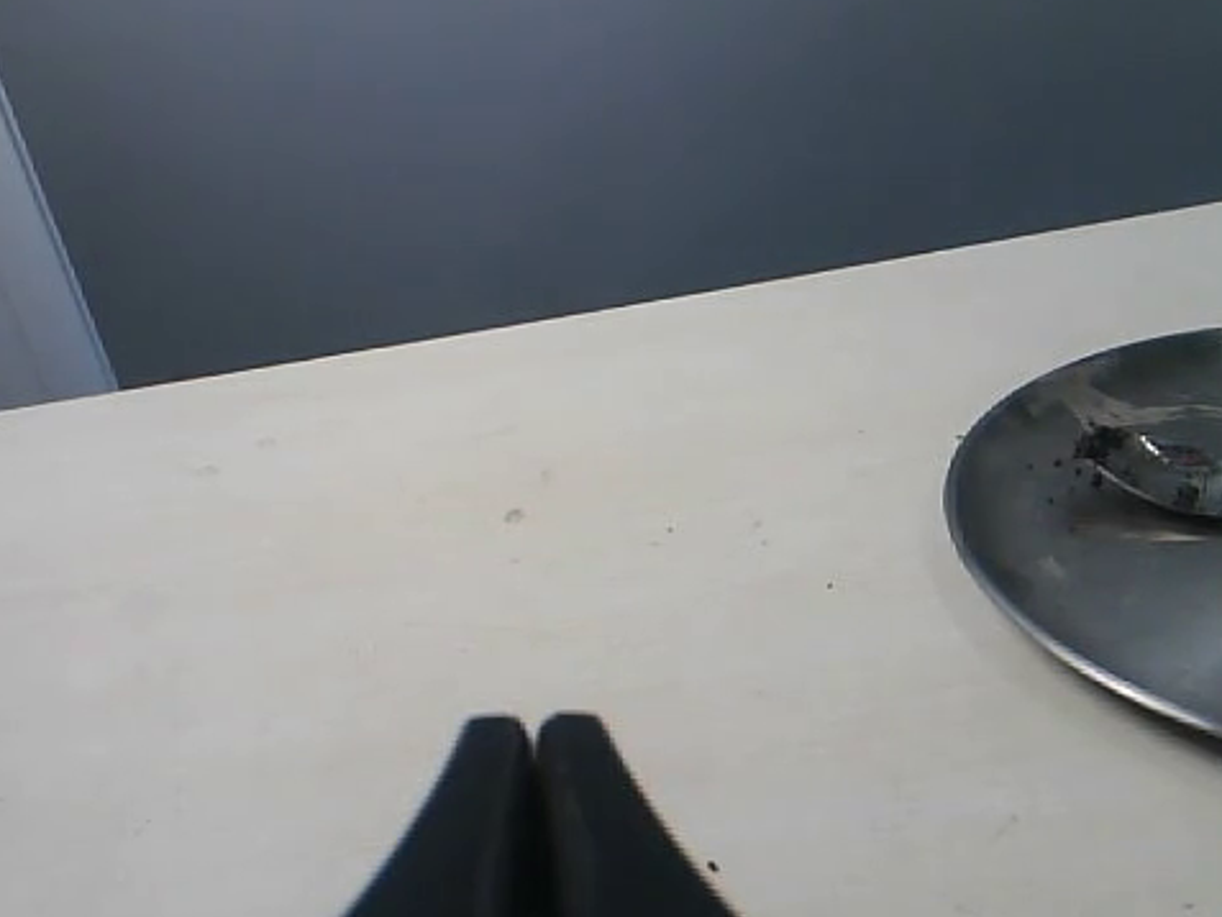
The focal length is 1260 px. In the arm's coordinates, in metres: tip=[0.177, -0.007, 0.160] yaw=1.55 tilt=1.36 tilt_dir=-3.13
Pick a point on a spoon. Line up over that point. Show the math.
Spoon: at (1182, 480)
Going straight down, the gripper lands: below the picture
Error right in the picture ≈ 0.216 m
Error up in the picture ≈ 0.305 m
Picture right, in the arm's axes = (cos(yaw), sin(yaw)) = (cos(1.55), sin(1.55)) = (0.021, 1.000)
Picture up, in the arm's axes = (-sin(yaw), cos(yaw)) = (-1.000, 0.021)
Move = error right × picture right + error up × picture up = 0.216 × (0.021, 1.000) + 0.305 × (-1.000, 0.021) = (-0.300, 0.222) m
New position = tip + move = (0.177, -0.007) + (-0.300, 0.222) = (-0.123, 0.215) m
Distance to move = √((-0.300)² + 0.222²) = 0.373 m
Already lined up (within 0.02 m)? 0.373 ≥ 0.02, so no
